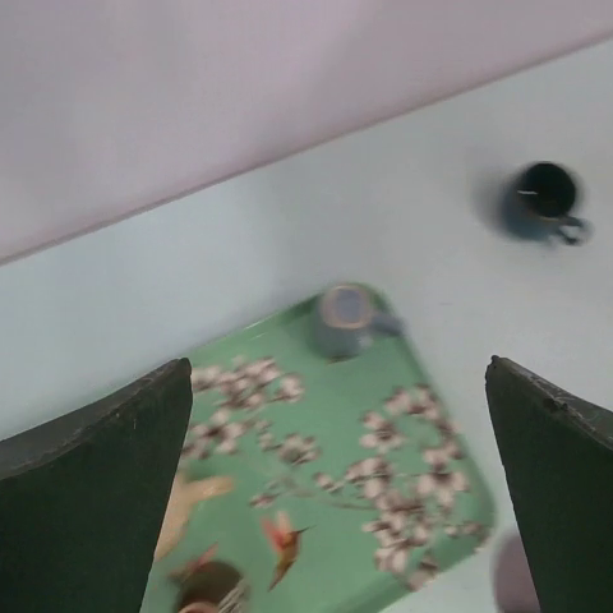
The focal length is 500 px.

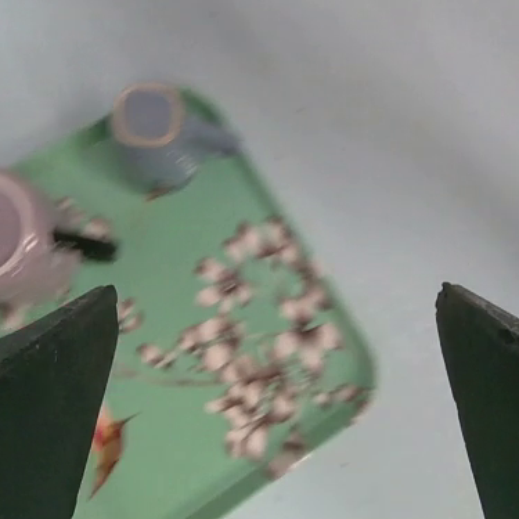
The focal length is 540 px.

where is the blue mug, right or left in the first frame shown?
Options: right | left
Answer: right
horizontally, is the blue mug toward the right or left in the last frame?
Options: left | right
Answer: left
